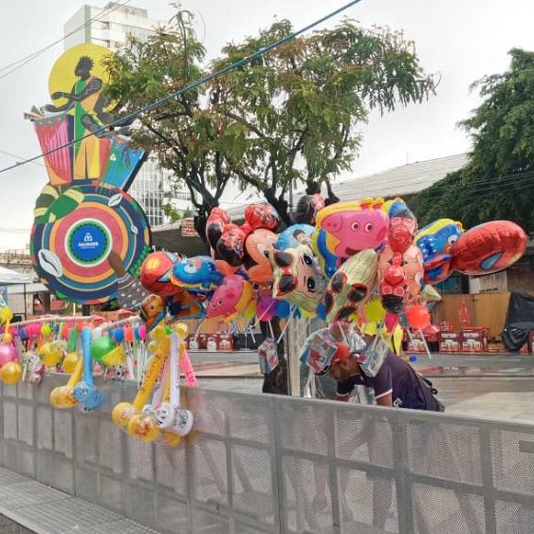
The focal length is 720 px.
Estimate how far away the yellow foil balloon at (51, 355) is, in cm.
787.9
